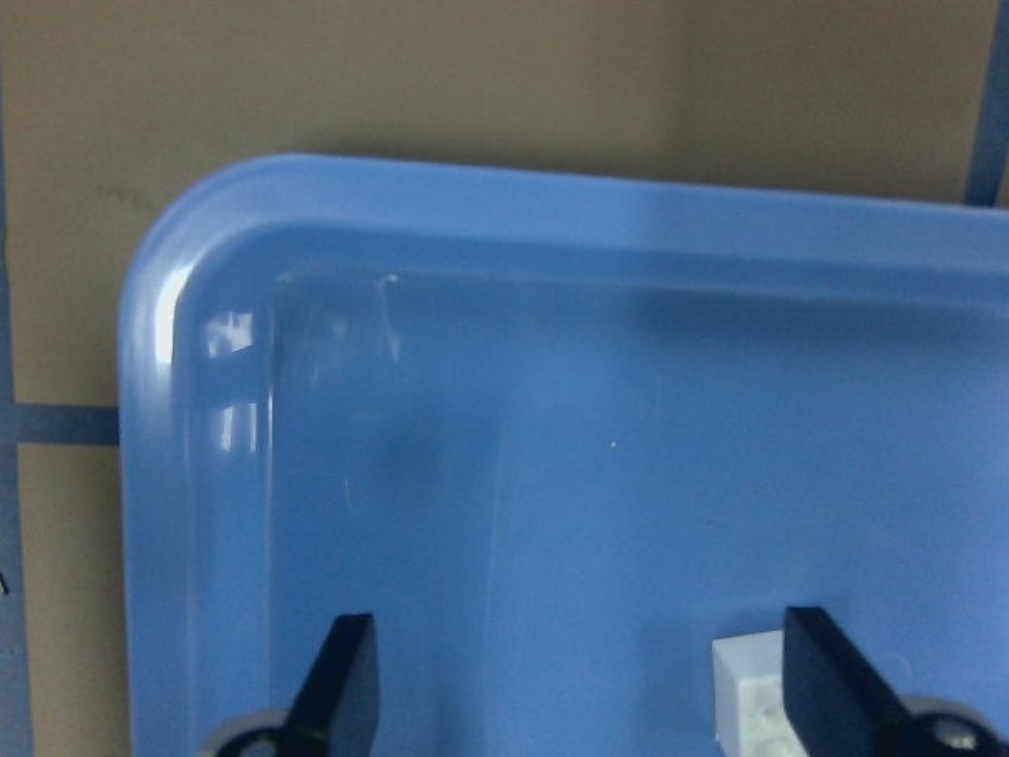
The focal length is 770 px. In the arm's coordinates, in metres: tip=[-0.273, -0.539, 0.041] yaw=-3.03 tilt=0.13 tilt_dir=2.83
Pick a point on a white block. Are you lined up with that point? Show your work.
White block: at (749, 698)
Spot straight below the gripper: (544, 551)
Error right in the image ≈ 0.049 m
Error up in the image ≈ -0.035 m
Image right, in the arm's axes = (cos(yaw), sin(yaw)) = (cos(-3.03), sin(-3.03)) = (-0.994, -0.111)
Image up, in the arm's axes = (-sin(yaw), cos(yaw)) = (0.111, -0.994)
Move = error right × image right + error up × image up = 0.049 × (-0.994, -0.111) + (-0.035) × (0.111, -0.994) = (-0.053, 0.029) m
Target = tip + move = (-0.273, -0.539) + (-0.053, 0.029) = (-0.326, -0.510) m
Length of the move = √((-0.053)² + 0.029²) = 0.060 m
Lined up (within 0.02 m)? 0.060 ≥ 0.02, so no
